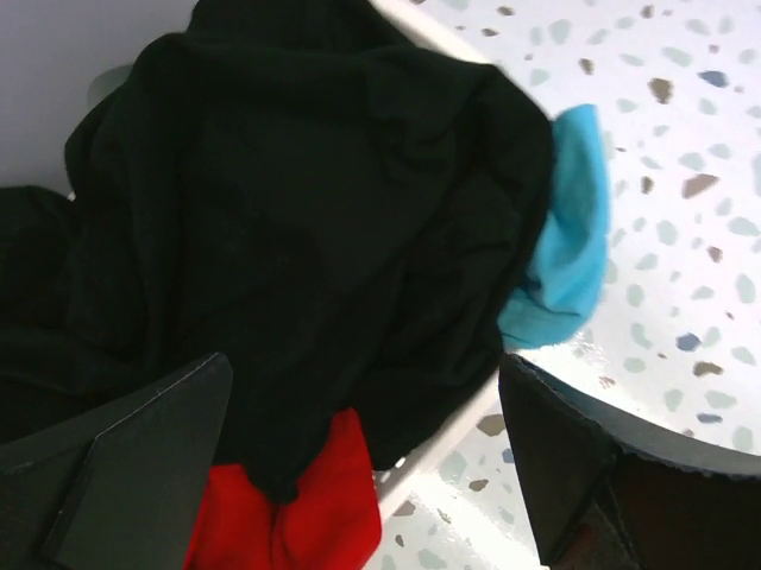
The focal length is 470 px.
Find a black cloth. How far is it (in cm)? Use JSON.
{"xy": [313, 192], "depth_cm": 22.7}
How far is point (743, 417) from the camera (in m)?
0.32
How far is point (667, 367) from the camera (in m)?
0.32
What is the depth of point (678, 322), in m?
0.32
